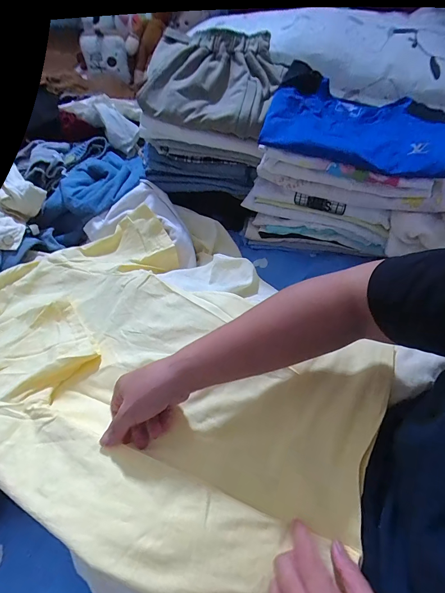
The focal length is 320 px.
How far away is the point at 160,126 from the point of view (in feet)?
1.922

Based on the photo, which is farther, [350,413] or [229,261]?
[229,261]

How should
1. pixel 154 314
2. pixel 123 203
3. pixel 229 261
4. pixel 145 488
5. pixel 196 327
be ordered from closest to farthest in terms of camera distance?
1. pixel 145 488
2. pixel 196 327
3. pixel 154 314
4. pixel 229 261
5. pixel 123 203

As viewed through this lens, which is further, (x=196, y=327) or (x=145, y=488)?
(x=196, y=327)

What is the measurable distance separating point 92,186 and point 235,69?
1.151 feet

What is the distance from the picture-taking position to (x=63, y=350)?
0.462m

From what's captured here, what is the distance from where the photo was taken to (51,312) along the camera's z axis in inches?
19.71

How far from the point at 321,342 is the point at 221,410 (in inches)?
6.05

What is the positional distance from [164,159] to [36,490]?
58.1 centimetres

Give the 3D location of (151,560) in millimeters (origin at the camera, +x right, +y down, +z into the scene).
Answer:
(-64, 240, 288)

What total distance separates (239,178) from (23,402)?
53.8 centimetres

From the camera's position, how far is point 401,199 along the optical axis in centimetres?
51.0

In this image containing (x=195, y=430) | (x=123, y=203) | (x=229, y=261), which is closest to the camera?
(x=195, y=430)

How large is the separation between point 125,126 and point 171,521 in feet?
2.699

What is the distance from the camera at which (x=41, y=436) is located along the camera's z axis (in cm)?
38.3

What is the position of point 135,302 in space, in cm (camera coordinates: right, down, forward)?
(-13.8, 1.0, 49.8)

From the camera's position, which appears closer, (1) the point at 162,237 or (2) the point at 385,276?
(2) the point at 385,276

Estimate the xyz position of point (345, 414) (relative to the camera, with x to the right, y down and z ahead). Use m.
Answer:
(0.137, 0.132, 0.352)

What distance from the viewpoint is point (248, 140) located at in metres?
0.565

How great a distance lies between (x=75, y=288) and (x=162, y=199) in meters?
0.253

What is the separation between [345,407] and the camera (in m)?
0.354

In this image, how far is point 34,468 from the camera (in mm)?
352

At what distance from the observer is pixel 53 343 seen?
473mm
